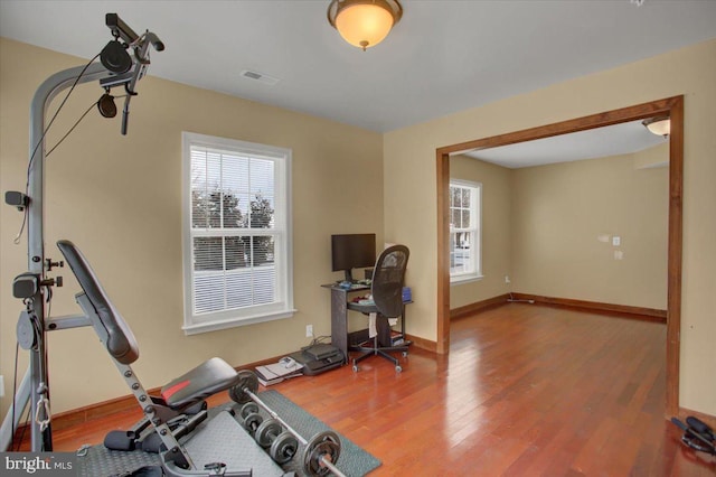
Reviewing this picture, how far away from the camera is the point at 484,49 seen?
2.43 meters

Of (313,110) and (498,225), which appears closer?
(313,110)

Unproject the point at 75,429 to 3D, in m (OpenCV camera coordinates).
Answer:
(-1.99, 1.34, 2.41)

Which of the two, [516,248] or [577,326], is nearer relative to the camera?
[577,326]

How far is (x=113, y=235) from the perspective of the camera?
263 cm

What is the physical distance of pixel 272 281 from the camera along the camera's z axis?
3598mm

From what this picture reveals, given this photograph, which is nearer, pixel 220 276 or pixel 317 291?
pixel 220 276

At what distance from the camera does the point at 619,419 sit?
98.3 inches

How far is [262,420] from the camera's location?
2334 millimetres

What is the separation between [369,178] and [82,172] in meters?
2.90

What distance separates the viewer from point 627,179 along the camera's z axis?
565cm

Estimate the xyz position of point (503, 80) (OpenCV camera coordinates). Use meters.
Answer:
(1.24, -1.35, 2.92)

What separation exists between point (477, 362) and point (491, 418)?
3.78 feet

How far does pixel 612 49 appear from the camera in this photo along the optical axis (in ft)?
7.98

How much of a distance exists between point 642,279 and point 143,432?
687 cm

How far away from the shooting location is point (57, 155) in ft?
7.95

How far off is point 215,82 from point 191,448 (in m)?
2.76

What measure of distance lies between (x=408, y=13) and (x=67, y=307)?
3.02m

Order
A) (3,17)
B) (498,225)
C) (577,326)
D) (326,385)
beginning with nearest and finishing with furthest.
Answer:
(3,17) < (326,385) < (577,326) < (498,225)

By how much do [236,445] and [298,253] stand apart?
1927mm

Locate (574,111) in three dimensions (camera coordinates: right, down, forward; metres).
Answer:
(1.84, -1.08, 2.91)

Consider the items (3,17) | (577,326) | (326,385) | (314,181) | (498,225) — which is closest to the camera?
(3,17)

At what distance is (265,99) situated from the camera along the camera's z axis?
10.9ft
